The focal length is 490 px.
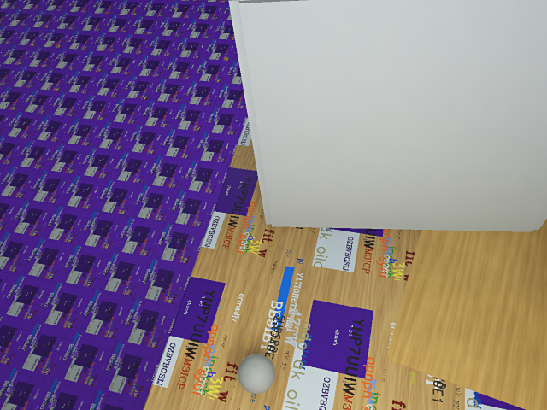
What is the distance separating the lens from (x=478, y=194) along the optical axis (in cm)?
55.4

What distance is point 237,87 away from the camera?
7.247 ft

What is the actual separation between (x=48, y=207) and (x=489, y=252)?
173.8 centimetres

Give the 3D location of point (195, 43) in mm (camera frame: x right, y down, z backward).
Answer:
(-391, -804, -2420)

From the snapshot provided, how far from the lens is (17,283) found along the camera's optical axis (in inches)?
67.33

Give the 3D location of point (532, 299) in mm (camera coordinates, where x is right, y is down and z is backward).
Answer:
(290, 106, -560)

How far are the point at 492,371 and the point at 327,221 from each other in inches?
9.60

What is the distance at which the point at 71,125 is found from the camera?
215.4cm

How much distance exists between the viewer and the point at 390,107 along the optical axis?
1.496 feet

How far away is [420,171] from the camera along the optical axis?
0.528 meters

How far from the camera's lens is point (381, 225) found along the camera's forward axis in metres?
0.621

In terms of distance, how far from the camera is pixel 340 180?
55.1cm

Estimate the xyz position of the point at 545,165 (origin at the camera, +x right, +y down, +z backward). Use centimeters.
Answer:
(27.6, -4.0, -50.7)

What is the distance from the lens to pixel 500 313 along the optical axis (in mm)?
553

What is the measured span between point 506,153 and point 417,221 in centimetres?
14.3
